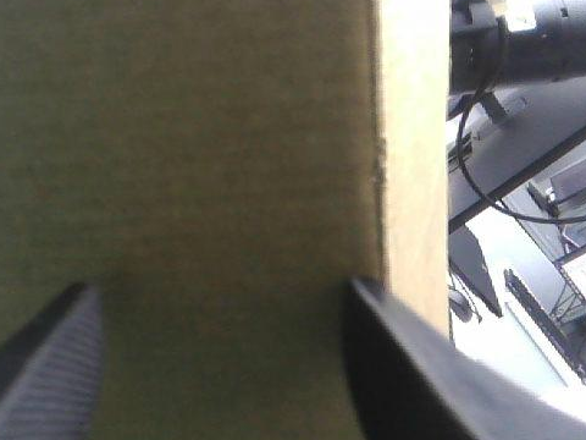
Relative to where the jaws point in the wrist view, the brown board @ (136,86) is 47 mm up.
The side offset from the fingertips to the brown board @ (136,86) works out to 16 mm to the left.
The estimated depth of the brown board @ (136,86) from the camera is 109 mm.
